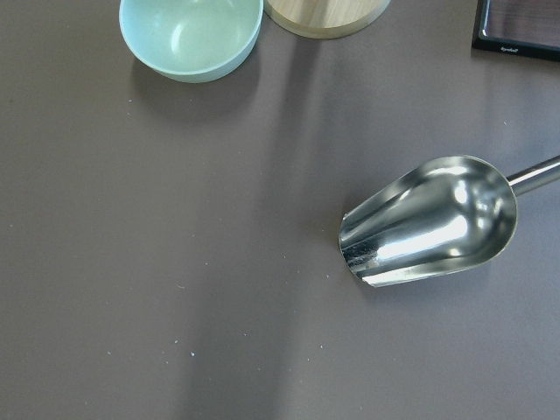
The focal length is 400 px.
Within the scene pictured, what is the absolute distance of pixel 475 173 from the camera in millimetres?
348

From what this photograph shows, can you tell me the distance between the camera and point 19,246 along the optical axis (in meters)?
0.402

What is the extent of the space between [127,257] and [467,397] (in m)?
0.335

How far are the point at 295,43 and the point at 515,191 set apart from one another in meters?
0.255

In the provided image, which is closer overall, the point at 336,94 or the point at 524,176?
the point at 524,176

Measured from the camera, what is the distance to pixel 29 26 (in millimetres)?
447

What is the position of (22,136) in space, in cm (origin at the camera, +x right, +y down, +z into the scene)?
(-27.2, -7.6, 42.4)

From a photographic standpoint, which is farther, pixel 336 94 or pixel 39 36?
pixel 39 36

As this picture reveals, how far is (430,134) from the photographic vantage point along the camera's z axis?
393 mm

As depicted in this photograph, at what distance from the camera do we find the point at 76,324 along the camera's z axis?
385 mm

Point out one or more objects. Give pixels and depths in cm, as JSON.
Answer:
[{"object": "metal scoop", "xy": [428, 223], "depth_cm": 35.2}]

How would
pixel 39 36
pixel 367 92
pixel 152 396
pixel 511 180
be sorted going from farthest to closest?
pixel 39 36
pixel 367 92
pixel 152 396
pixel 511 180

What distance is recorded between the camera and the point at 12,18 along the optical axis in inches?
17.72

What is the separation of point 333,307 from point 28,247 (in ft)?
1.003

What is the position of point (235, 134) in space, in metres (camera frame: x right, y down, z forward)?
(-0.046, -0.075, 0.407)

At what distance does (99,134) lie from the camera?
0.417 m

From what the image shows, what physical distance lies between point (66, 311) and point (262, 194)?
21.8cm

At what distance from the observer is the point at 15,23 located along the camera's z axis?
449mm
